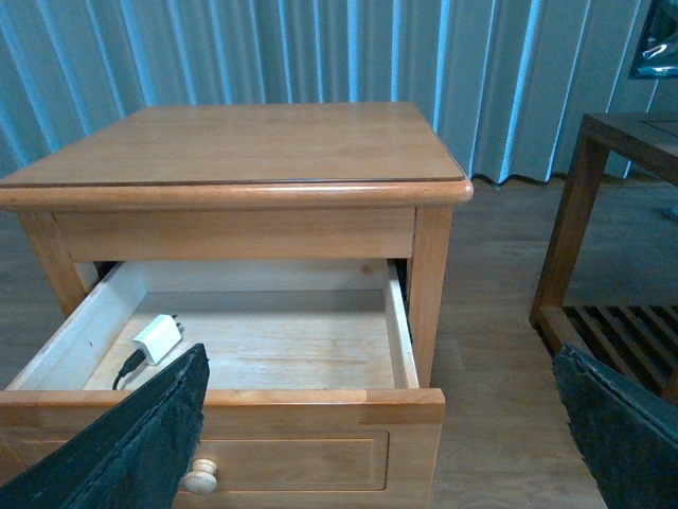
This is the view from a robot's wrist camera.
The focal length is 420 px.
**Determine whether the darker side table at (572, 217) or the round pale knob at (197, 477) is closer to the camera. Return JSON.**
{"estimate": "round pale knob"}

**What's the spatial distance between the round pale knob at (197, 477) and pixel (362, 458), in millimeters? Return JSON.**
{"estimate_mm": 124}

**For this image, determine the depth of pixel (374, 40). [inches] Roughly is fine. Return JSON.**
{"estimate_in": 56}

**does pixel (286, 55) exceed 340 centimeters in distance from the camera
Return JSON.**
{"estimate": false}

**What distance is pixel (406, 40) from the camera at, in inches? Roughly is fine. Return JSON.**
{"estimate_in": 56}

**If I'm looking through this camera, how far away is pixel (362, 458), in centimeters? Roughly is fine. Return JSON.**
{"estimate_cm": 32}

